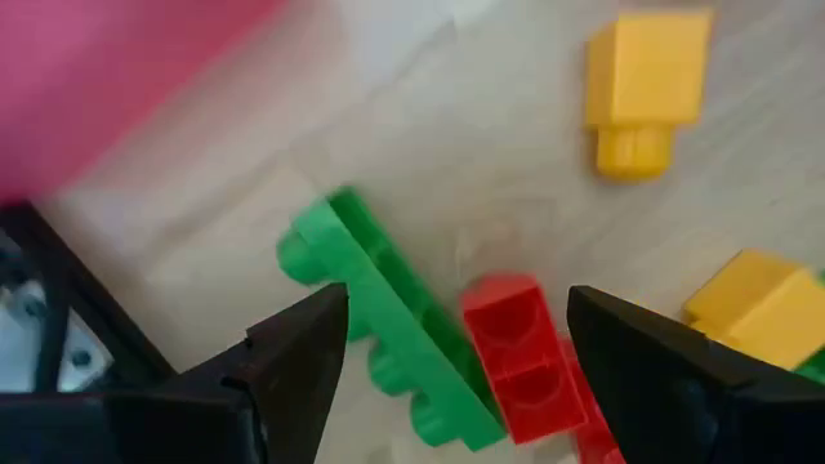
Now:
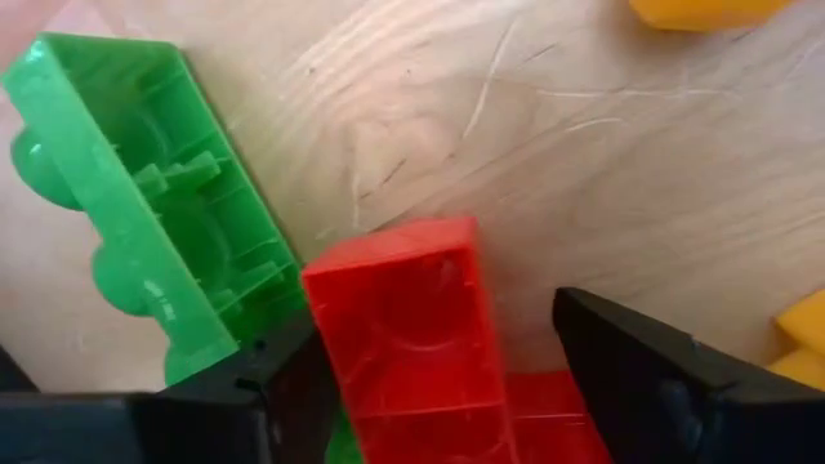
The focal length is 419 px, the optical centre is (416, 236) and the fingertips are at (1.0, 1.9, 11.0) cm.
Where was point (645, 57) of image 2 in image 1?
[604, 191]
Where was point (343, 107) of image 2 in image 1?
[449, 218]
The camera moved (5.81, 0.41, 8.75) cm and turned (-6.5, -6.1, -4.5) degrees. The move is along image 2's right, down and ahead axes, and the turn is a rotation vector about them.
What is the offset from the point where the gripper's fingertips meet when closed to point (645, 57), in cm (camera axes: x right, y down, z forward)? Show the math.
In image 1: (604, 191)
Lens distortion: small
Without the rotation = (604, 191) rotated by (6.5, 6.1, 4.5) degrees = (670, 156)
Parallax in y = 156 − 57 = 99 px
Pixels from centre = 156 − 236 = -80 px
Depth = (focal length × move down − pixels from centre × move ahead) ÷ parallax = (419 × 0.41 − (-80) × 8.75) ÷ 99 = (171.79 − (-700)) ÷ 99 = 871.79 ÷ 99 = 8.8 cm
Right of the camera = (x − centre x) × depth ÷ focal length = (645 − 416) × 8.8 ÷ 419 = 4.8 cm
Down from the camera = (y − centre y) × depth ÷ focal length = (57 − 236) × 8.8 ÷ 419 = -3.8 cm
From the fingertips = (right, down, depth) − fingertips = (4.8, -3.8, 8.8) − (1.0, 1.9, 11.0) = (3.8, -5.7, -2.2) cm
Between the fingers? no
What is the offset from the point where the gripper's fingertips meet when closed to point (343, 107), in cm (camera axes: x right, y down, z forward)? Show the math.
In image 1: (449, 218)
Lens distortion: small
Without the rotation = (449, 218) rotated by (6.5, 6.1, 4.5) degrees = (498, 174)
Parallax in x = 498 − 343 = 155 px
Pixels from centre = 498 − 416 = 82 px
Depth = (focal length × move right − pixels from centre × move ahead) ÷ parallax = (419 × 5.81 − 82 × 8.75) ÷ 155 = (2434.39 − 717.5) ÷ 155 = 1716.89 ÷ 155 = 11.1 cm
Right of the camera = (x − centre x) × depth ÷ focal length = (343 − 416) × 11.1 ÷ 419 = -1.9 cm
Down from the camera = (y − centre y) × depth ÷ focal length = (107 − 236) × 11.1 ÷ 419 = -3.4 cm
From the fingertips = (right, down, depth) − fingertips = (-1.9, -3.4, 11.1) − (1.0, 1.9, 11.0) = (-2.9, -5.3, 0.1) cm
Between the fingers? no
